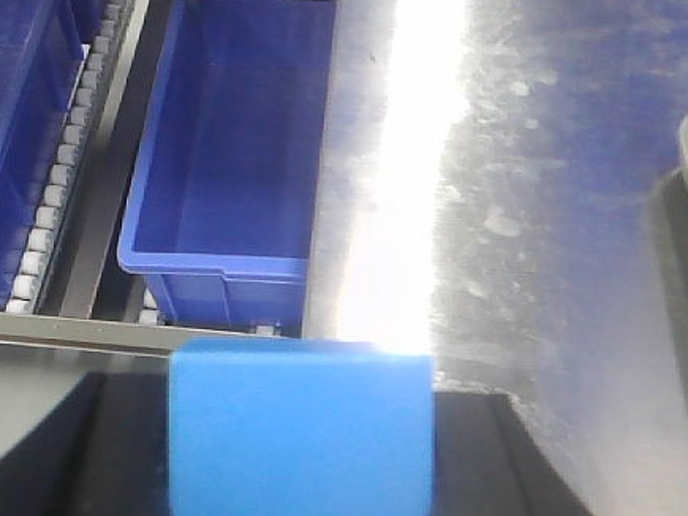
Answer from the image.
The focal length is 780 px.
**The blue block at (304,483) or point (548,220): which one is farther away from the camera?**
point (548,220)

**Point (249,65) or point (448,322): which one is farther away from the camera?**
point (249,65)

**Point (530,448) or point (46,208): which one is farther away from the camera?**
point (46,208)

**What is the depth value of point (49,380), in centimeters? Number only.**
101.8

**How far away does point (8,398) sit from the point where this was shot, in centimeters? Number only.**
99.9

